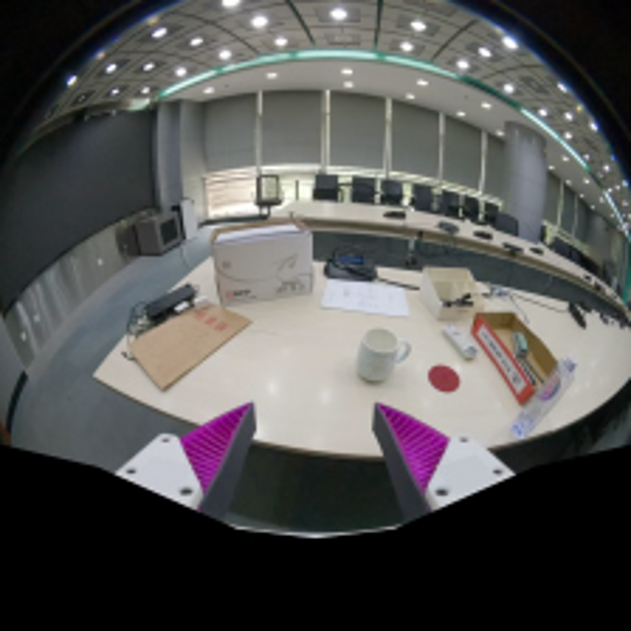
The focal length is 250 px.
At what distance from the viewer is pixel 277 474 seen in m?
1.021

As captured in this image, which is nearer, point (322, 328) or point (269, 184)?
point (322, 328)

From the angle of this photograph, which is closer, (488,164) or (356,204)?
(356,204)

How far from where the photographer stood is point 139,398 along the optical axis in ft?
1.492

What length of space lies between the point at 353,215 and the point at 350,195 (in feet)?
9.769

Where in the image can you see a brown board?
(187, 342)

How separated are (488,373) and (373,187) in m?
4.831

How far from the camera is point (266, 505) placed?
872 mm

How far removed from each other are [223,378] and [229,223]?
498.0 cm

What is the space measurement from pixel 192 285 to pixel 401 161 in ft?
17.817

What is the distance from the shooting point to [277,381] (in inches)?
21.33

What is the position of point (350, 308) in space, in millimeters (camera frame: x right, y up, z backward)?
(109, 19, -792)

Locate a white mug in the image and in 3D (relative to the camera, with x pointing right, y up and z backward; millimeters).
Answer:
(381,353), at (131, -80, -483)

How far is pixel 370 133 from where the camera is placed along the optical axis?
161.73 inches

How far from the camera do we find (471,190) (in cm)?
470.3

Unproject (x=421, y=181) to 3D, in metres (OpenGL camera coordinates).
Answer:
(2.408, 3.065, -4.719)

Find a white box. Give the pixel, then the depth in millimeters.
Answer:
(263, 263), 741 millimeters

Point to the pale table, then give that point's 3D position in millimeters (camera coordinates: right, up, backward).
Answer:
[283, 361], at (-83, -117, -594)

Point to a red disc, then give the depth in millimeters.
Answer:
(446, 376), 548 millimeters

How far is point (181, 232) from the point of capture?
12.075 feet

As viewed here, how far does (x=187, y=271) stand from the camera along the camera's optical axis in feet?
9.411

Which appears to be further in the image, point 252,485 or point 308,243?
point 252,485

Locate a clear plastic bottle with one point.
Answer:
(539, 395)
